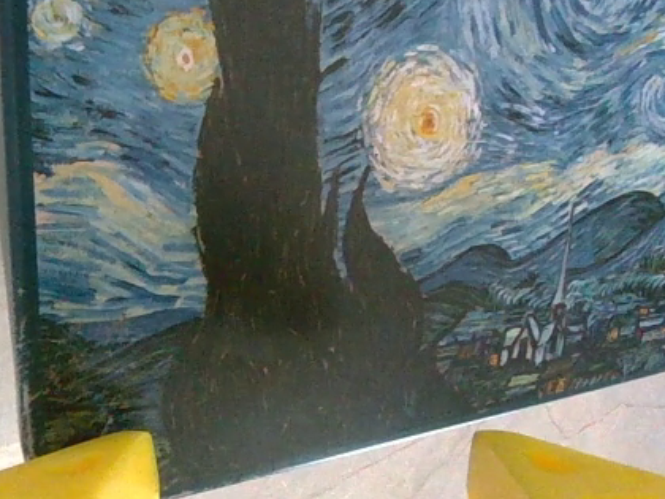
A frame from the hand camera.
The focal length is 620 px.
The surface at (x=217, y=49) lies at roughly 3 inches from the camera.
The depth of the surface at (x=410, y=374) is 5 inches.
Seen from the camera, of the surface at (x=257, y=490) and the surface at (x=315, y=99) the further one is the surface at (x=257, y=490).
The image puts the surface at (x=406, y=118) at a depth of 4 inches.
Measured from the camera, the surface at (x=347, y=311) is 4 inches away.
From where the picture was taken, the surface at (x=323, y=197) is about 4 inches away.
